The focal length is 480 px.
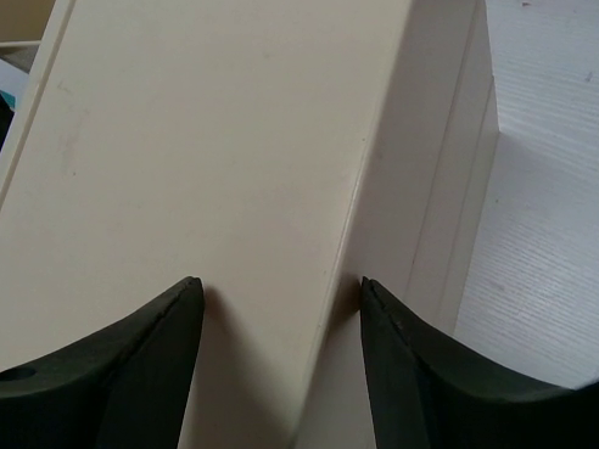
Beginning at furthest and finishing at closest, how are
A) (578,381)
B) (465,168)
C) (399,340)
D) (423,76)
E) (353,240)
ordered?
(578,381)
(465,168)
(423,76)
(353,240)
(399,340)

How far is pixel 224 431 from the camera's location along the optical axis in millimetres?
130

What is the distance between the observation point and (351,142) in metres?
0.136

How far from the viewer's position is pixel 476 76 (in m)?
0.236

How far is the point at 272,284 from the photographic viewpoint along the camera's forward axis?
5.33 inches

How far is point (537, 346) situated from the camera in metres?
0.312

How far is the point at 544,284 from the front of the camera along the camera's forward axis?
319mm

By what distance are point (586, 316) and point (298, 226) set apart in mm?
258

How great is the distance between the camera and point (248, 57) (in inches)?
6.38

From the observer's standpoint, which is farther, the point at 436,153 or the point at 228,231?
the point at 436,153

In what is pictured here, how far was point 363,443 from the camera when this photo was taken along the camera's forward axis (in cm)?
18.1

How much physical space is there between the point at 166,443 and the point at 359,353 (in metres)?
0.068

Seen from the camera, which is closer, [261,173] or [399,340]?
[399,340]

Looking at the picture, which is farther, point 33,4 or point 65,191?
point 33,4

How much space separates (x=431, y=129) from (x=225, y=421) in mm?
126

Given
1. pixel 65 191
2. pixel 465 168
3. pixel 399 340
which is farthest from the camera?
pixel 465 168

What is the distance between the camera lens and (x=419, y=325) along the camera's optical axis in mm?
104

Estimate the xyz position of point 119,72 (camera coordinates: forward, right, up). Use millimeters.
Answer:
(190, -71, 60)

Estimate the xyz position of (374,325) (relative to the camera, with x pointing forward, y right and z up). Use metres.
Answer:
(0.119, 0.019, -0.025)

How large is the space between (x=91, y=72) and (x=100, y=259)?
8.2cm

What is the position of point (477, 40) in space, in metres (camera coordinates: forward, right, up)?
(0.225, 0.084, 0.086)

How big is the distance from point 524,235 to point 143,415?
0.306 m

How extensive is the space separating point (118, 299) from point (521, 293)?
270 millimetres
